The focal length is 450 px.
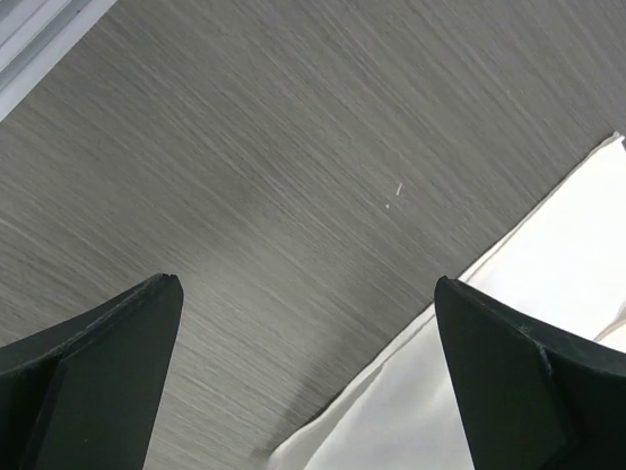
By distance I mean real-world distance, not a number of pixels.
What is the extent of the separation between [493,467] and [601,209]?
43.8cm

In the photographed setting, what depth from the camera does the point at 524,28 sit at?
402mm

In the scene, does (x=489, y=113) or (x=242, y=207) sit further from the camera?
(x=489, y=113)

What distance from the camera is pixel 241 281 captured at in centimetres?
33.0

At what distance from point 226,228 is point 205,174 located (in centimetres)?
4.2

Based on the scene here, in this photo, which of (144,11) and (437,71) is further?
(437,71)

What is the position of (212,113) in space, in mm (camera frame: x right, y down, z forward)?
(-71, -86, 315)

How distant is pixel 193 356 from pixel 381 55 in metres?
0.28

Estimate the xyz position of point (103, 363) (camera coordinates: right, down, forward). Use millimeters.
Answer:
(-45, 27, 95)

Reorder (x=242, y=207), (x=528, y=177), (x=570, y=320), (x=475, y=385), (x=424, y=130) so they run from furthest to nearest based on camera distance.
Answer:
1. (x=570, y=320)
2. (x=528, y=177)
3. (x=424, y=130)
4. (x=242, y=207)
5. (x=475, y=385)

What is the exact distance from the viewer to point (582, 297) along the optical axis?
45.0cm

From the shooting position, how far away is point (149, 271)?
0.31 m

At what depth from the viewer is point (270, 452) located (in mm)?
348

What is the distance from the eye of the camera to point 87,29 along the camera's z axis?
28.4 cm

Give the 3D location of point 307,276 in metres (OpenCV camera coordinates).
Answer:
(-0.004, 0.032, 0.348)

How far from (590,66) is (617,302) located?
0.25m

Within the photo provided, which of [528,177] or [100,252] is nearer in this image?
[100,252]

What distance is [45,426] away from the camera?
7.5 cm

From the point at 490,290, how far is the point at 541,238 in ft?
0.25

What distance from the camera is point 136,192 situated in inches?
11.85

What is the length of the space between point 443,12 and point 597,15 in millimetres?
183

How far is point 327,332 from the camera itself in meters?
0.36

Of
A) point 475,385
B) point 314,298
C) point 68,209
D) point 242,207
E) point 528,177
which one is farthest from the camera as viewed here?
point 528,177
